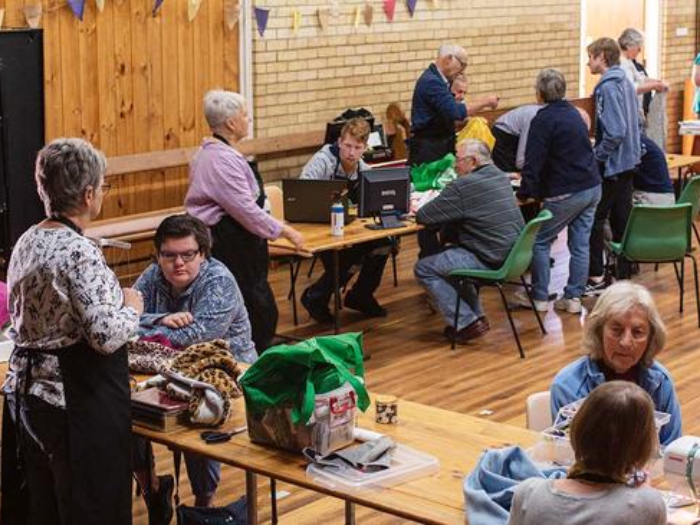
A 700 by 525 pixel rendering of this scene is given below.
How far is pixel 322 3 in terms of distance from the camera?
38.2 feet

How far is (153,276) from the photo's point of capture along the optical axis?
5.85 meters

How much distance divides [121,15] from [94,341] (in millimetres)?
5999

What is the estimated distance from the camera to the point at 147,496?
5620 mm

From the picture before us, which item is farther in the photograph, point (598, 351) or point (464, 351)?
point (464, 351)

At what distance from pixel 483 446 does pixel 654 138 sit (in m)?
8.67

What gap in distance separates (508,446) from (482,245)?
4.27 meters

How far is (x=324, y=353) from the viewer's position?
4.57 metres

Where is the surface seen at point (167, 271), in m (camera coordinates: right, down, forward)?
(-0.71, 0.03, 5.74)

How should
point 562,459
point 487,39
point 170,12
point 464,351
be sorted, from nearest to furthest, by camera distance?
point 562,459, point 464,351, point 170,12, point 487,39

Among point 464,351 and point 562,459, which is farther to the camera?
point 464,351

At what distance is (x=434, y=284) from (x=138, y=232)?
2215 millimetres

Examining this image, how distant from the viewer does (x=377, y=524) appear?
601cm

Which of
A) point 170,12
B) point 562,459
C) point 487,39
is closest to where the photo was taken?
point 562,459

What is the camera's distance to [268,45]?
11.3 meters

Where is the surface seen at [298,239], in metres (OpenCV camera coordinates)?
(-0.28, -0.12, 7.94)

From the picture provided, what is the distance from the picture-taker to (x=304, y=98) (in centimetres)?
1167

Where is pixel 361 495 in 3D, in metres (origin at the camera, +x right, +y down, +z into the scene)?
(0.03, 0.68, 4.25)

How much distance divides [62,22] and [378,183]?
253cm

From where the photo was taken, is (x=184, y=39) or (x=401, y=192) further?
(x=184, y=39)

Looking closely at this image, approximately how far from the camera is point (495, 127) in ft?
34.5

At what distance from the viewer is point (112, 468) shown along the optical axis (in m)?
4.69

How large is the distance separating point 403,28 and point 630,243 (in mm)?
3994
